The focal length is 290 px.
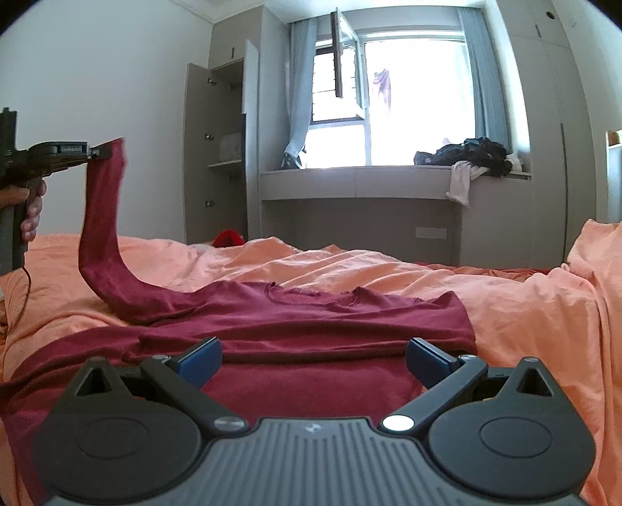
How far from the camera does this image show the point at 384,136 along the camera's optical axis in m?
2.41

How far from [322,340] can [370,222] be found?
2085mm

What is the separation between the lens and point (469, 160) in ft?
4.76

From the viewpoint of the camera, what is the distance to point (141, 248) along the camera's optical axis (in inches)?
33.28

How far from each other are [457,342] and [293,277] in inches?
16.38

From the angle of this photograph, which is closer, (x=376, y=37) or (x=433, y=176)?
(x=433, y=176)

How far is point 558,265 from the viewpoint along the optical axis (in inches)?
52.75

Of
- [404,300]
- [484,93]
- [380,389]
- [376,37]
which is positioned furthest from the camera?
[376,37]

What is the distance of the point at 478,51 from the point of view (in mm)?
1529

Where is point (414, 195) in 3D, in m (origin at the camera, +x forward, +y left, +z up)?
(1.639, -0.606, 0.463)

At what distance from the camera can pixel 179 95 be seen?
1.74 metres

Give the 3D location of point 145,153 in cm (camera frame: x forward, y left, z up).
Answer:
(160.2, 114.6, 80.2)

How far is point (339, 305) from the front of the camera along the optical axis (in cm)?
43.2

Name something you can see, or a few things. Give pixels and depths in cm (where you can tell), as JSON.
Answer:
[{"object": "open wardrobe", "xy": [222, 151], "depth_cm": 219.5}, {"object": "window", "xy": [389, 101]}, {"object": "orange bedsheet", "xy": [525, 311], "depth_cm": 28.9}, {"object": "maroon long-sleeved shirt", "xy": [296, 323], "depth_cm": 30.6}]

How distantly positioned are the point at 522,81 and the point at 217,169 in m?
2.43

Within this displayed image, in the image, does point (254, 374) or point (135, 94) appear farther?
point (135, 94)

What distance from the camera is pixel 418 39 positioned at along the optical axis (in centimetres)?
184.0

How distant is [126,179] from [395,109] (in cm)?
235.5
